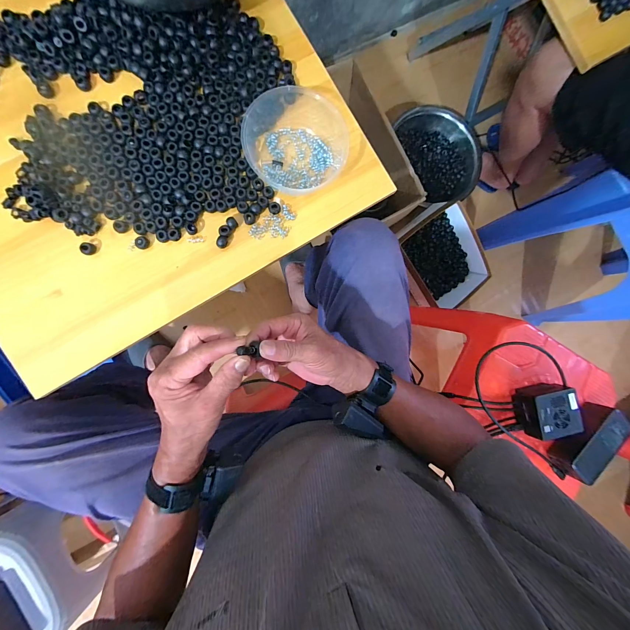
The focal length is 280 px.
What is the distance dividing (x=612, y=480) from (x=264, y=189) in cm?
151.0

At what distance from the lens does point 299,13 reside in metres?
0.73

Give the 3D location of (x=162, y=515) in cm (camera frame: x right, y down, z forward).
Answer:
(-15.8, 20.8, 29.3)

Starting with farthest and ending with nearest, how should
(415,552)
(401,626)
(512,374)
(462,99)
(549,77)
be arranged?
(462,99) → (549,77) → (512,374) → (415,552) → (401,626)

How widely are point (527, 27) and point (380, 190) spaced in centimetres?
94.1

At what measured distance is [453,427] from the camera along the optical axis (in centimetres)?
35.6

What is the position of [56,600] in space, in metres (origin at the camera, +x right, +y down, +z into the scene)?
(-0.498, 0.551, 0.545)

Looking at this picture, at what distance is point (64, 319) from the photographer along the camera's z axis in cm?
37.7

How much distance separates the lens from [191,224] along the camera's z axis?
395 millimetres

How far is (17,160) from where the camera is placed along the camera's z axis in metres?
0.36

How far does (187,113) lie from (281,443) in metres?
0.47

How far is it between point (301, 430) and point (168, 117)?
1.555 feet

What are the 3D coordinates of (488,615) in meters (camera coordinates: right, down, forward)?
(0.108, 0.187, 0.175)

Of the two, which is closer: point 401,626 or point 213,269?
point 401,626

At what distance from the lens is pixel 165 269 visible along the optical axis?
39.5 centimetres

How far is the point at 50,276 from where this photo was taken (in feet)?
1.23

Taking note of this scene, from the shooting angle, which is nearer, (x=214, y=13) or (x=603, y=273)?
(x=214, y=13)

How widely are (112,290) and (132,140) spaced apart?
8.06 inches

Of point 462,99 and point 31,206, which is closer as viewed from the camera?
point 31,206

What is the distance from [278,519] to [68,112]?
56.3 cm

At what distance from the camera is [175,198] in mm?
388

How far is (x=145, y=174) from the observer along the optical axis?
0.38m

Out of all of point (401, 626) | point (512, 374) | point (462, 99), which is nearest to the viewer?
point (401, 626)
